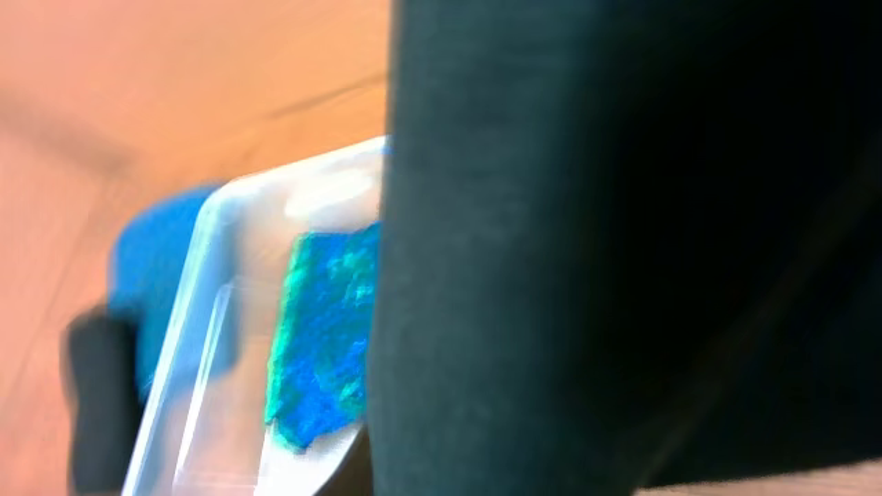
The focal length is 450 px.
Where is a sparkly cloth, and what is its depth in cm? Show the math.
Pixel: (320, 343)
Opposite edges: (311, 441), (330, 233)
Size in the image = sqrt((330 - 311)**2 + (441 - 233)**2) = 209 px
Physical size ~ 21.3 cm
Distance = focal length * physical size / size in the image = 450 * 21.3 / 209 = 45.9 cm
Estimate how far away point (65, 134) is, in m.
0.820
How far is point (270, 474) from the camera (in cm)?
47.6
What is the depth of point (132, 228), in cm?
71.3
